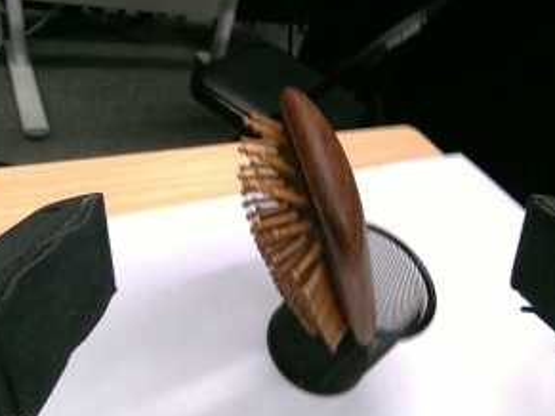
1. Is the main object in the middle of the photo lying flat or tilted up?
Tilted up
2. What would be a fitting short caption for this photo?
Wooden hairbrush with a black mesh cup
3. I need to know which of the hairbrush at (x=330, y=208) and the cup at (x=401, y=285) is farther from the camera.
cup
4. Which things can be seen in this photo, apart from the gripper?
Hairbrush, mesh cup, table, white sheet, chair
